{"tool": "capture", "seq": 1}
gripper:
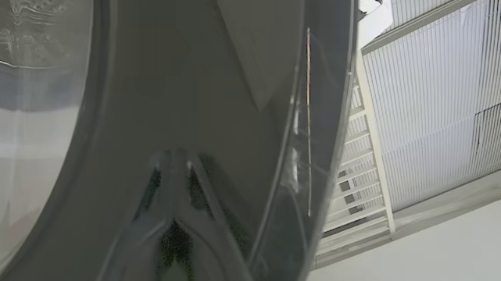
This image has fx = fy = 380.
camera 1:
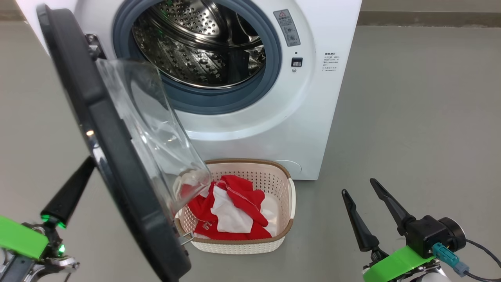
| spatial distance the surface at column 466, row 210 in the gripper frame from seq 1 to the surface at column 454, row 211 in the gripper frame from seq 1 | 0.2 ft |
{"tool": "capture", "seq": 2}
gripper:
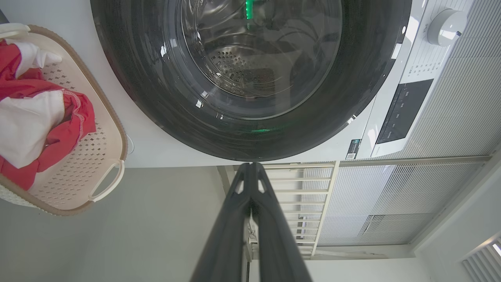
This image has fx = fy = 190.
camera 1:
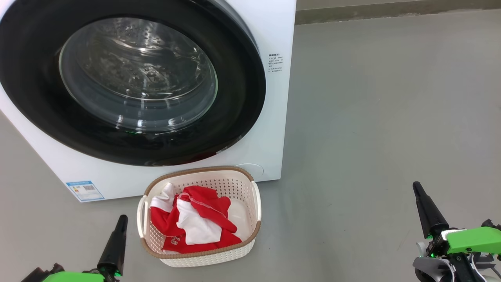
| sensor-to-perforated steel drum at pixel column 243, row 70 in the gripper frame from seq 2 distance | 1.3 ft |
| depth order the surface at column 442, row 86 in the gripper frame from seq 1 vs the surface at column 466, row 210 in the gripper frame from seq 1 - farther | the surface at column 466, row 210 in the gripper frame from seq 1 |
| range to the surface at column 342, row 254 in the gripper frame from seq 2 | 7.8 ft |
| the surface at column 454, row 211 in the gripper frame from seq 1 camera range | 8.6 ft |
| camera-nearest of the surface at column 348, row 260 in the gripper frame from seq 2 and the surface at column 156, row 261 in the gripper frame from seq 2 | the surface at column 156, row 261 in the gripper frame from seq 2 |
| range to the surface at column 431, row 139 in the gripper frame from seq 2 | 5.0 ft |
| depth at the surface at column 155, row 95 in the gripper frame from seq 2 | 1.2 ft |
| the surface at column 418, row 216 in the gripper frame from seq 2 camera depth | 6.7 ft |
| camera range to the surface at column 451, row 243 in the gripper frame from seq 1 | 8.2 ft |
